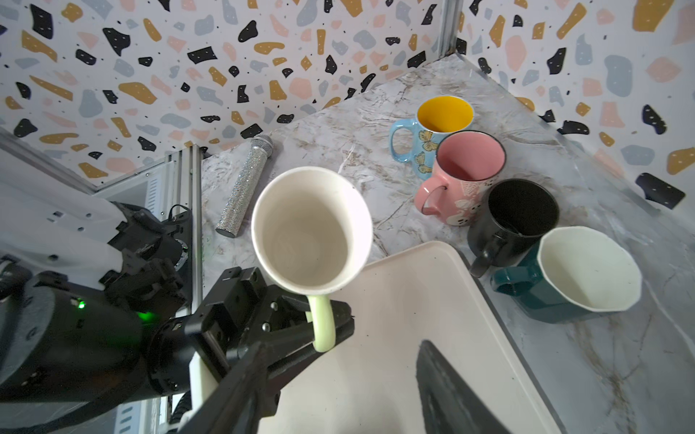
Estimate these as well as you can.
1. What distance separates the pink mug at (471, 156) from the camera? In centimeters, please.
36.7 cm
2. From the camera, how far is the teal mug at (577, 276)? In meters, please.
0.279 m
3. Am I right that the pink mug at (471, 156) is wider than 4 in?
no
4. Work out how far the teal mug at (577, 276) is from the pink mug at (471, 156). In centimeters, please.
18.9 cm
